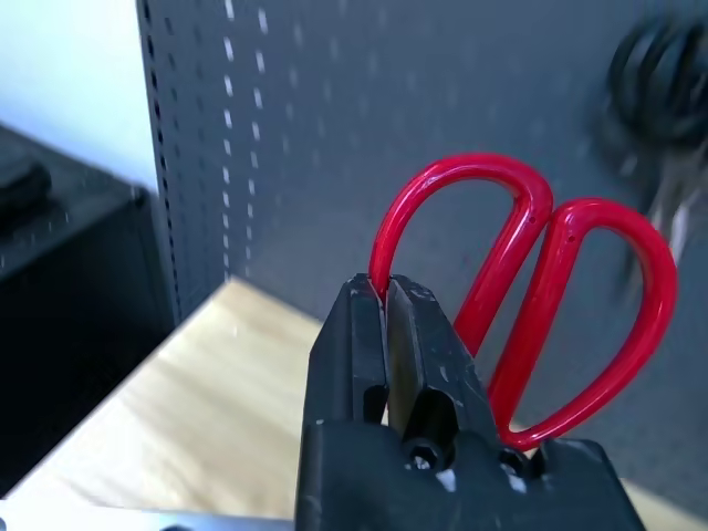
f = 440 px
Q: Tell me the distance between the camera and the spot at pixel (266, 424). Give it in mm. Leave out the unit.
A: 339
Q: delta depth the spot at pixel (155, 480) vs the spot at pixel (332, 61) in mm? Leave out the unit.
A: 47
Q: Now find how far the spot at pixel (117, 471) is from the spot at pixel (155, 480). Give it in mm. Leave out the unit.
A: 27
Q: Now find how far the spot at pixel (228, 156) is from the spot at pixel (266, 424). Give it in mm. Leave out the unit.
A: 207
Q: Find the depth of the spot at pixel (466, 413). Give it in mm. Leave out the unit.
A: 71
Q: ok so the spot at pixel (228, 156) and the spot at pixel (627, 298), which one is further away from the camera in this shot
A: spot at pixel (228, 156)
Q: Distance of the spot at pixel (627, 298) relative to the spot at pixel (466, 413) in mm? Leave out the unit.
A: 228
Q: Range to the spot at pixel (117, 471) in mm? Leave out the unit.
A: 298
